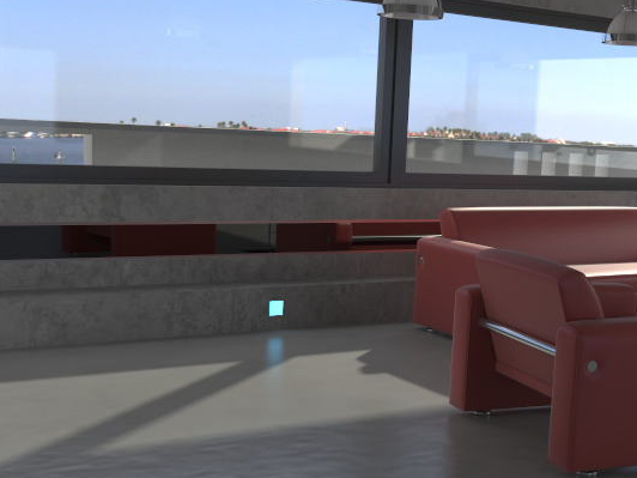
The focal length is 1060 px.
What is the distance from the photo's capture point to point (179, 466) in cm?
448

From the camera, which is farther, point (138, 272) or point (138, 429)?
point (138, 272)

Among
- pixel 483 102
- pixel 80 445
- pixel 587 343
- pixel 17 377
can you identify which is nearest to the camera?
pixel 587 343

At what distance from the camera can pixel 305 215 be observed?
7826 millimetres

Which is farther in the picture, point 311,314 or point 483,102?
point 483,102

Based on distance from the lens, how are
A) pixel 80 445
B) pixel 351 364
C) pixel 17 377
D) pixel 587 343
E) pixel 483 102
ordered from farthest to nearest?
pixel 483 102 > pixel 351 364 > pixel 17 377 > pixel 80 445 > pixel 587 343

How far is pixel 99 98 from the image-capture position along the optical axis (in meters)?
7.16

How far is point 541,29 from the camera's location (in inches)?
350

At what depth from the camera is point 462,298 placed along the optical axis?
5.29 meters

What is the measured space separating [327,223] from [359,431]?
3.06 m

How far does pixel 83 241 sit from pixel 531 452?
11.5 ft

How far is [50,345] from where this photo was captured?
264 inches

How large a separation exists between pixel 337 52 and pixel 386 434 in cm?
375

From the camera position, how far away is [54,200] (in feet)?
22.8

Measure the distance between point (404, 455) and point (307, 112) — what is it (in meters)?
3.76

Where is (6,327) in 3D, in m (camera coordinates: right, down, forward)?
(-1.86, 0.54, 6.56)

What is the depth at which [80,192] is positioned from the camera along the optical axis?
7013 mm

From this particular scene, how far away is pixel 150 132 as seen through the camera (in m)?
7.35

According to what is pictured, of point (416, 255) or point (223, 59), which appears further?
point (416, 255)

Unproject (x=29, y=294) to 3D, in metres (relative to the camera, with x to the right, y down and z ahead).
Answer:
(-1.78, 0.35, 6.76)

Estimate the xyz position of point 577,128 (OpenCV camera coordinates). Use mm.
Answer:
(2274, -970, 9213)

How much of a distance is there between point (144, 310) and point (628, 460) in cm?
354

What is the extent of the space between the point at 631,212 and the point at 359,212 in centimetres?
224
